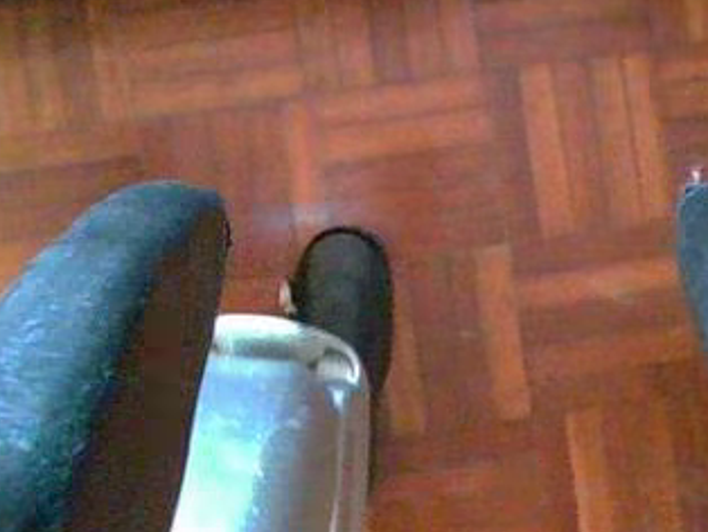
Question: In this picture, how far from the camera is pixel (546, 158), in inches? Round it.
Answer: 26

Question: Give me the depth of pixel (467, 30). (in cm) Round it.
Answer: 65

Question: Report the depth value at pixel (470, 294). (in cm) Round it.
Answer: 68

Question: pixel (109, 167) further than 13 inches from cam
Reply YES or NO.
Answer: YES

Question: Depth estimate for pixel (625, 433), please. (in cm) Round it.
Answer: 68

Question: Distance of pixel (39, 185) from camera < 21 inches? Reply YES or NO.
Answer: NO

